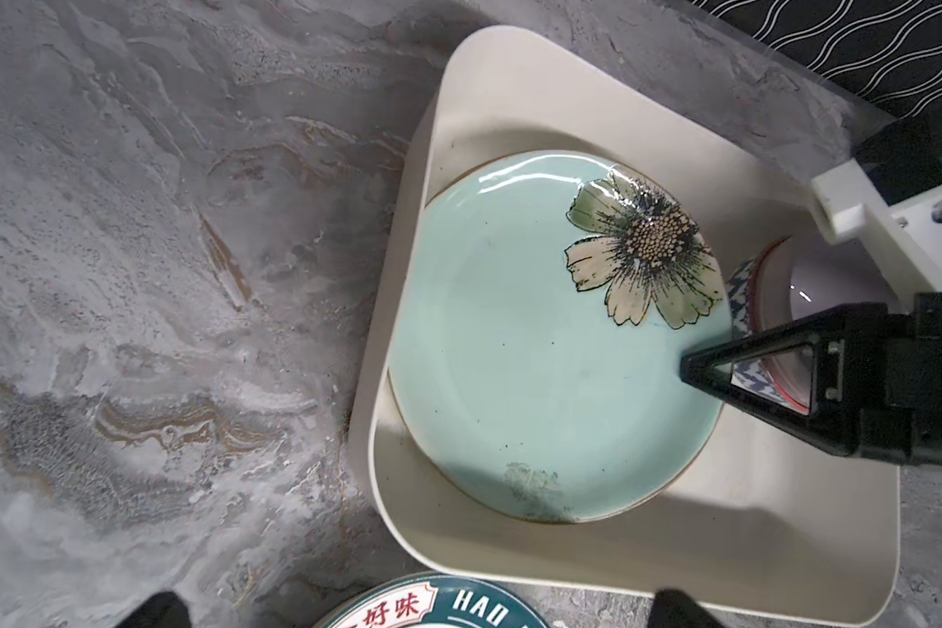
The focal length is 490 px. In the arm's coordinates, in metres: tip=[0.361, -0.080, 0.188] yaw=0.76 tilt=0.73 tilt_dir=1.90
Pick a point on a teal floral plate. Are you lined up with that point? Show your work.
Teal floral plate: at (565, 283)
Spot straight below the gripper: (299, 509)
Error right in the picture ≈ 0.143 m
Error up in the picture ≈ 0.119 m
Picture right, in the arm's axes = (cos(yaw), sin(yaw)) = (cos(0.76), sin(0.76)) = (0.725, 0.689)
Picture up, in the arm's axes = (-sin(yaw), cos(yaw)) = (-0.689, 0.725)
Move = error right × picture right + error up × picture up = 0.143 × (0.725, 0.689) + 0.119 × (-0.689, 0.725) = (0.022, 0.185) m
Target = tip + move = (0.361, -0.080) + (0.022, 0.185) = (0.383, 0.105) m
Length of the move = √(0.022² + 0.185²) = 0.186 m
Lined up (within 0.02 m)? 0.186 ≥ 0.02, so no
